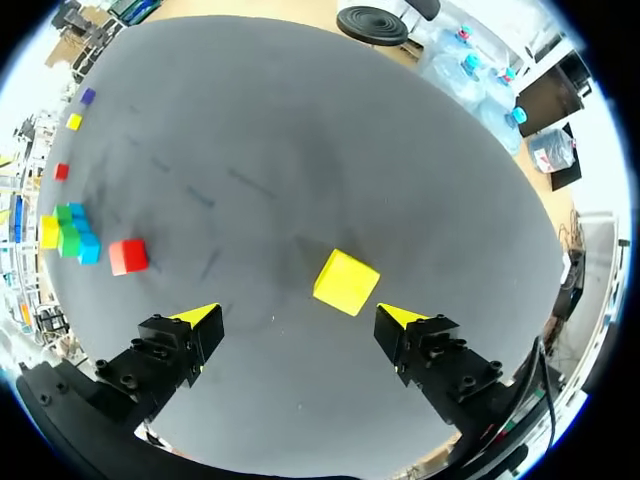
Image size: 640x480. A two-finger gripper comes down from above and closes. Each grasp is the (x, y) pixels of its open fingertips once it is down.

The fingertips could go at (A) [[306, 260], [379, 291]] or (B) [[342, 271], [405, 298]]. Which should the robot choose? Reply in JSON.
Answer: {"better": "A", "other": "finger_hits_object"}

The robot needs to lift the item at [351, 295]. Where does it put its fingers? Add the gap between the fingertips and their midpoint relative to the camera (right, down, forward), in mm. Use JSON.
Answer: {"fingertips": [[311, 258], [375, 294]], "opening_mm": 52, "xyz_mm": [26, 30, 142]}

